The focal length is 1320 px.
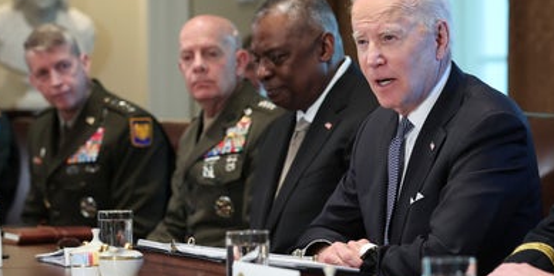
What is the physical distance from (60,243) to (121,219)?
0.84 meters

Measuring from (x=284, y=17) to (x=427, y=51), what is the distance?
898 millimetres

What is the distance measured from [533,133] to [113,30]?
179 inches

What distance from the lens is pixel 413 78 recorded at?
3.26 m

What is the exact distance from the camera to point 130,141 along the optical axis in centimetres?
514

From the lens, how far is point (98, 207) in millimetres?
5152

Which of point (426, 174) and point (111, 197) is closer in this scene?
point (426, 174)

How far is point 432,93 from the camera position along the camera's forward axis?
3.31m

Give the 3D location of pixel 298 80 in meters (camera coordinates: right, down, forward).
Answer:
(0.07, -0.18, 4.07)

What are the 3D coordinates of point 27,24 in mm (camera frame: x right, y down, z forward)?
(-1442, -655, 7695)

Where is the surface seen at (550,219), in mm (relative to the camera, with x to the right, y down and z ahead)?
(587, 176, 2810)

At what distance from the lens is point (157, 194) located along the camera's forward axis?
5.08 m

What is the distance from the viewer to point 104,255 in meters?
2.77

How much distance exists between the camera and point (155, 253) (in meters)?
2.94

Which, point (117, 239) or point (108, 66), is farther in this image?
point (108, 66)

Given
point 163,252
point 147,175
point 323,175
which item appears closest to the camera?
point 163,252

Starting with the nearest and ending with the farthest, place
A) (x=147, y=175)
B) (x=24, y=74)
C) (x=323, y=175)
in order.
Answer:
(x=323, y=175)
(x=147, y=175)
(x=24, y=74)

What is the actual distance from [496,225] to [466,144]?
0.67 feet

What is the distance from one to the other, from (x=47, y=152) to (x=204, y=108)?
2.78 ft

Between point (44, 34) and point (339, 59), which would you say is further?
point (44, 34)

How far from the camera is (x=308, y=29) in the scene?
161 inches

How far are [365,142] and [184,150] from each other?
1540 millimetres

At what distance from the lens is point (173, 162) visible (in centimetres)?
525
